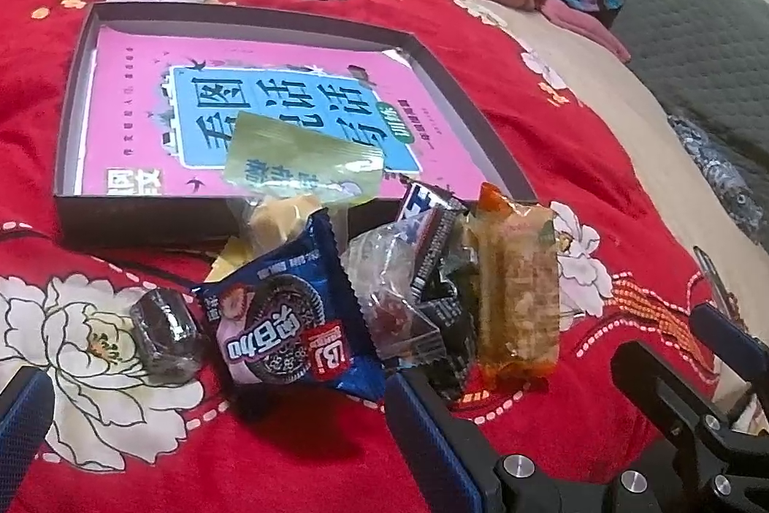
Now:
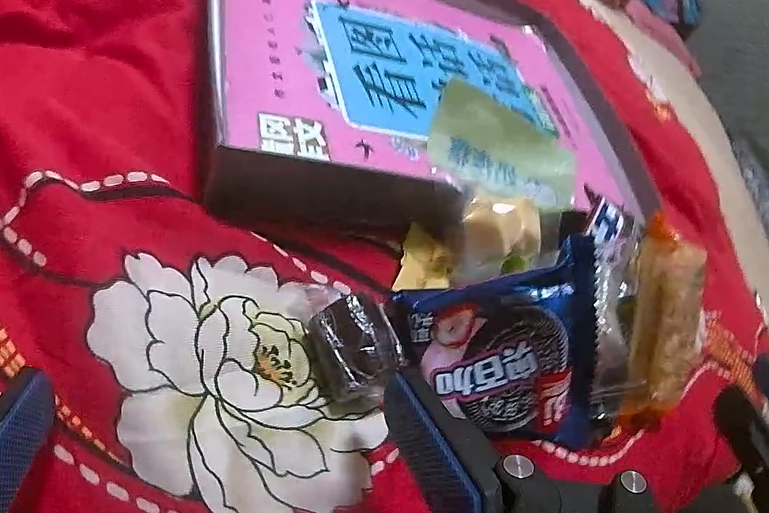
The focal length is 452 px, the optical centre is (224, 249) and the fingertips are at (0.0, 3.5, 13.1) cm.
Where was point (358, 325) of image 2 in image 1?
[159, 310]
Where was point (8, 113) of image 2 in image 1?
out of view
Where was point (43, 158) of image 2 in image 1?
out of view
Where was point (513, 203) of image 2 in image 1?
[291, 202]
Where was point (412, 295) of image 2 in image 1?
[210, 286]
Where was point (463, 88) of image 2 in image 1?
[258, 118]
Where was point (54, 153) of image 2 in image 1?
out of view
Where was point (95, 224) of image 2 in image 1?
out of view
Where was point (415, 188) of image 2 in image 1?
[222, 206]
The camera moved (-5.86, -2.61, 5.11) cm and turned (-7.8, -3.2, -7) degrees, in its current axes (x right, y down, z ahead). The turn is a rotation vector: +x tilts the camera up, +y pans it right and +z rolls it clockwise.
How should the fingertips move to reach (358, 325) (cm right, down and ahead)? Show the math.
Same point in image 1: (159, 310)
Lens distortion: small
Without the rotation = (159, 310) rotated by (7.8, 3.2, 7) degrees = (182, 241)
Disparity in x = 182 - 358 = -176 px
Pixels from centre = 182 - 224 = -42 px
Depth = (focal length * move right - pixels from centre * move ahead) / disparity = (452 * (-5.86) - (-42) * 5.11) / (-176) = (-2648.72 - (-214.62)) / (-176) = -2434.1 / (-176) = 13.8 cm
Right of the camera ≈ 4.3 cm
Down from the camera ≈ 2.4 cm
Offset = (right, down, depth) - fingertips = (4.3, 2.4, 13.8) - (0.0, 3.5, 13.1) = (4.3, -1.1, 0.7) cm
Between the fingers? maybe
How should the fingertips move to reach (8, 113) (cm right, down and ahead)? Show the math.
Same point in image 1: out of view, so can't triangulate
Depth by eye ≈ 14.8 cm
Right of the camera ≈ -8.0 cm
Down from the camera ≈ -5.0 cm
Offset = (right, down, depth) - fingertips = (-8.0, -5.0, 14.8) - (0.0, 3.5, 13.1) = (-8.0, -8.5, 1.7) cm
Between the fingers? no
